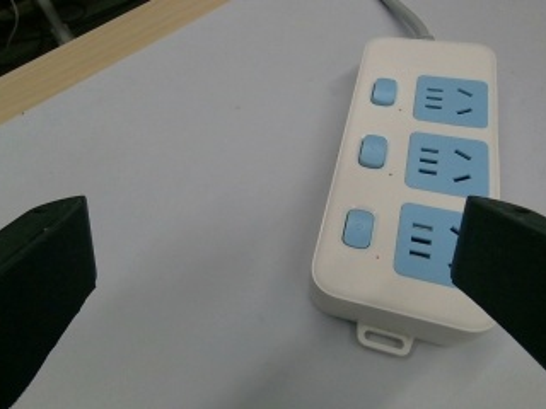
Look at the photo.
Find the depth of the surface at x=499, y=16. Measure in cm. 27.6cm
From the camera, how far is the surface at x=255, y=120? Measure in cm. 24.1cm
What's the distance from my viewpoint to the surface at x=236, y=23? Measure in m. 0.298m
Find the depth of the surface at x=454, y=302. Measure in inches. 5.6in
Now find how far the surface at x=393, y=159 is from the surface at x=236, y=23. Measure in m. 0.193m
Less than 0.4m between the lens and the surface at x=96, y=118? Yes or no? yes
